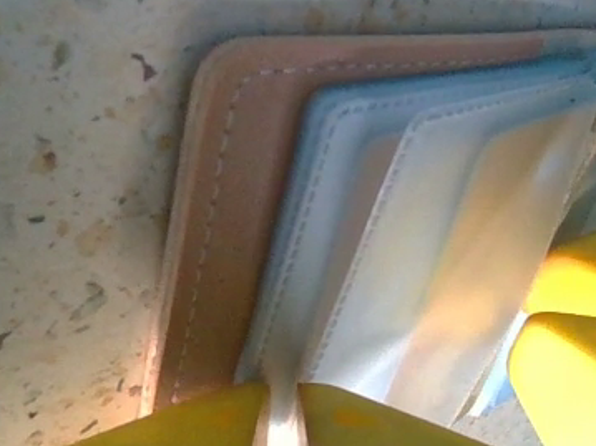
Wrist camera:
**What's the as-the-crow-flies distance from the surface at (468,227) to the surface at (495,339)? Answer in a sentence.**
A string stretched from the surface at (468,227) to the surface at (495,339) would measure 5 centimetres.

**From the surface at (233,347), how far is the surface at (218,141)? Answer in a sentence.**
The surface at (233,347) and the surface at (218,141) sit about 3 centimetres from each other.

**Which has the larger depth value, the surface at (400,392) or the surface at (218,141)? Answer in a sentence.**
Out of the surface at (400,392) and the surface at (218,141), the one further from the camera is the surface at (400,392).

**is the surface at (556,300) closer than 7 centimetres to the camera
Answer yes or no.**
No

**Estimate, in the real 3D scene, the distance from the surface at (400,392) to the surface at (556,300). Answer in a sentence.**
A straight line from the surface at (400,392) to the surface at (556,300) would be 4 centimetres long.

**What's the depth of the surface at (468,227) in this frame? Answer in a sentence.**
The range from the camera to the surface at (468,227) is 11 centimetres.

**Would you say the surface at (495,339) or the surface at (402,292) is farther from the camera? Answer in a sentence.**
Between the surface at (495,339) and the surface at (402,292), the more distant from the lens is the surface at (495,339).

